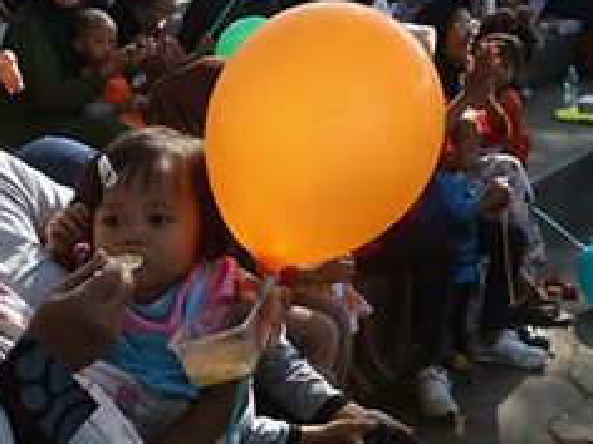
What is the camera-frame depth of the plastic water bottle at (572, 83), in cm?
789.5
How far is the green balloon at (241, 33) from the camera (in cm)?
406.6
